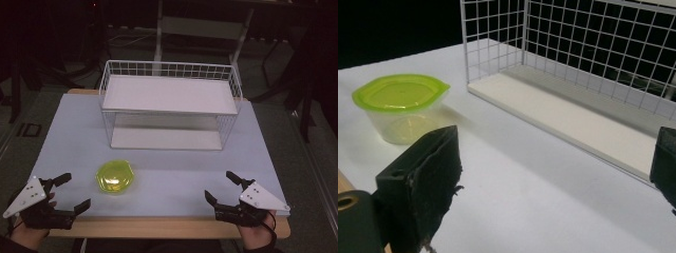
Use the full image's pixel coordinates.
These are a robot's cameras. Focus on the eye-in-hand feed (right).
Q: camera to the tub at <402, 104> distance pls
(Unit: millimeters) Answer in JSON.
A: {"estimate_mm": 312}
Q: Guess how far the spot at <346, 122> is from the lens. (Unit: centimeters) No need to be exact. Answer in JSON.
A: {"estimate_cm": 38}
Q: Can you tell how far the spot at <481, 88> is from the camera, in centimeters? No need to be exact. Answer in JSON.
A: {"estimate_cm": 46}
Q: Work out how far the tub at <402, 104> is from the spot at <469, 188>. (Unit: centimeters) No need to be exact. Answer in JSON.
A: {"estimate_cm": 13}
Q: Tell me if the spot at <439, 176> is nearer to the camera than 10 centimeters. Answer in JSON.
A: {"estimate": true}
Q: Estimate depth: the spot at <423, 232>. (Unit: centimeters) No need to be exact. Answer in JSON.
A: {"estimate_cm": 7}
